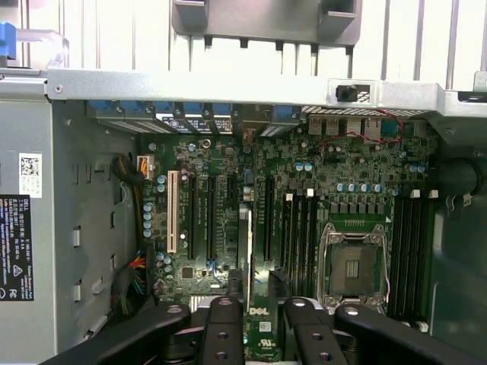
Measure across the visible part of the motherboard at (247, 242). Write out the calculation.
Real span: about 27.2 cm
Endpoints: (156, 253), (403, 226)
Span in the image = sqrt((403 - 156)^2 + (253 - 226)^2) = 248 px
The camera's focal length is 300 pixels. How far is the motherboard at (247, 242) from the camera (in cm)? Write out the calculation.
Depth = focal length * real span / span in the image = 300 * 27.2 / 248 = 32.9 cm
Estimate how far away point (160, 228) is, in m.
0.322
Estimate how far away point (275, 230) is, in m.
0.327
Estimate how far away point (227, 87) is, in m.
0.169
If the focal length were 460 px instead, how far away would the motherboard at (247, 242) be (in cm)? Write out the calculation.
Depth = focal length * real span / span in the image = 460 * 27.2 / 248 = 50.5 cm
